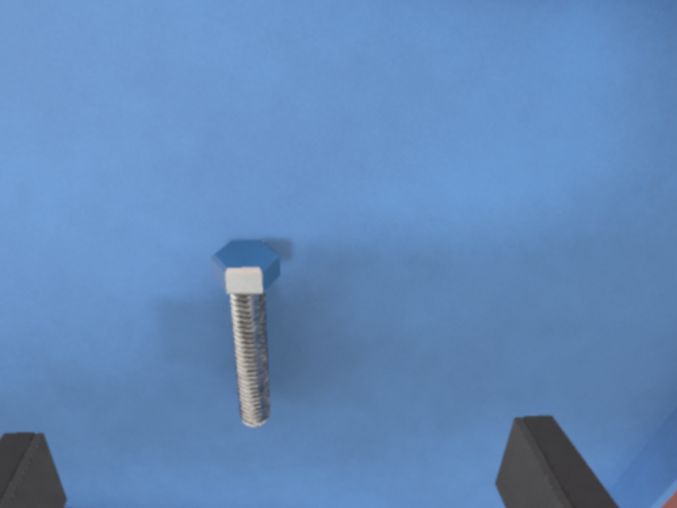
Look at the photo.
**What advance is still needed to bring the fingertips level with the tray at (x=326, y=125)? Use millimetres.**
I'd say 46 mm.

**Forward gap along the approach axis between gripper tips and the bolt? Use millimetres.**
It's 31 mm.

**The tray on the left side of the tool? True or false?**
false

**The point at (x=35, y=272): offset from the fingertips, in the hand frame? Use millimetres.**
The fingertips need to go 68 mm left, 20 mm up and 48 mm forward.

